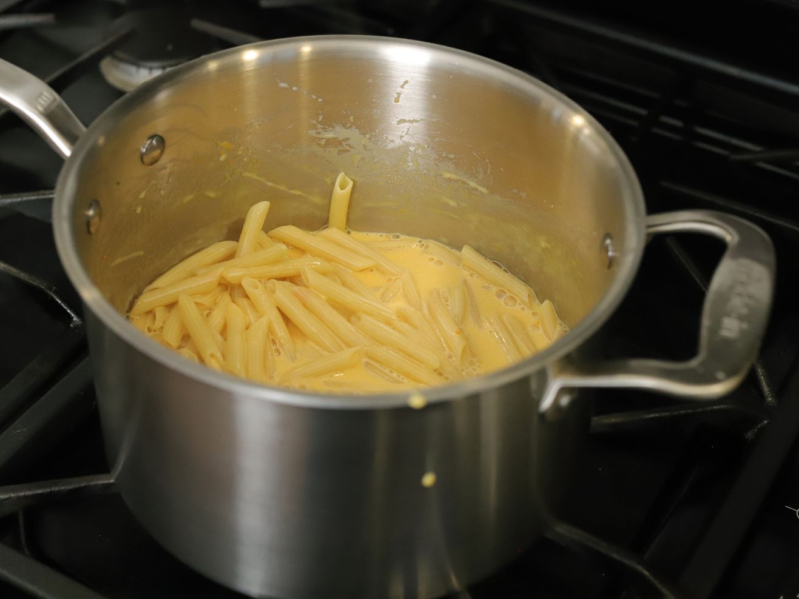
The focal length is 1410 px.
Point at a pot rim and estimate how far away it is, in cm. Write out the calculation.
Position in the image: (338, 399)
Edges: (52, 217), (639, 249)
Apparent size = √((639 − 52)² + (249 − 217)²) = 588 px
Actual size ≈ 21.3 cm
Distance = focal length × actual size ÷ apparent size = 1410 × 21.3 ÷ 588 = 51.1 cm
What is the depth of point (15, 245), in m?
0.690
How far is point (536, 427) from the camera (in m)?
0.512
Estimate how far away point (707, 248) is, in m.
0.700
